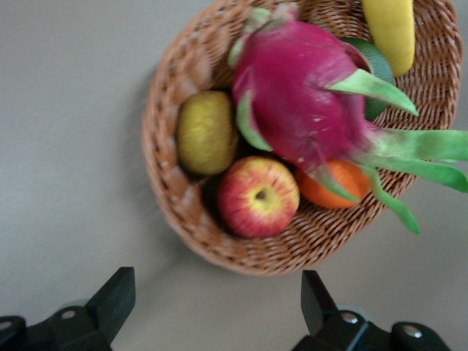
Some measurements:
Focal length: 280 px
Pushing it toward the image centre, which direction does the yellow banana go: right or left?
Answer: left
Printed on a clear overhead transparency and flipped over, which side of the magenta dragon fruit at <303, 84> would the yellow banana show up on, right or left?
Answer: left
